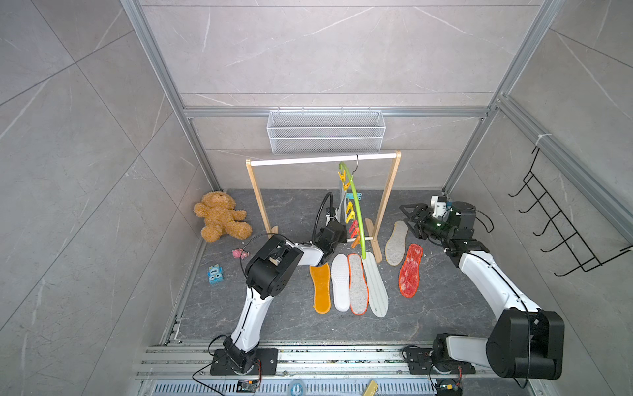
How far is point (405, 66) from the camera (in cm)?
81.7
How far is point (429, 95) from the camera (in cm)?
90.6
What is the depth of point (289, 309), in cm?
85.7
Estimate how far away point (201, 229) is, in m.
0.911
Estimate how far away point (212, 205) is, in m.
1.051
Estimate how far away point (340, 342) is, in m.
0.805
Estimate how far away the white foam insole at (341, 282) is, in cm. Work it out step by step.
Physical size ~ 22.2 cm
Edges: (341, 254), (341, 311)
Apparent size = 311 - 254 = 57 px
Focal length ~ 240 px
Distance from the camera = focal length * physical size / apparent size = 240 * 22.2 / 57 = 93.5 cm
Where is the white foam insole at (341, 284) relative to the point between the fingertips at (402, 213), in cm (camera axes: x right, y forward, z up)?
-20.2, 8.0, -27.3
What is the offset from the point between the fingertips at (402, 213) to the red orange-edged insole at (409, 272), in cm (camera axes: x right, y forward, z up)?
7.0, 11.8, -23.5
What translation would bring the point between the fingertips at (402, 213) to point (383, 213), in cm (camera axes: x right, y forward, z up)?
-5.2, 5.1, -0.3
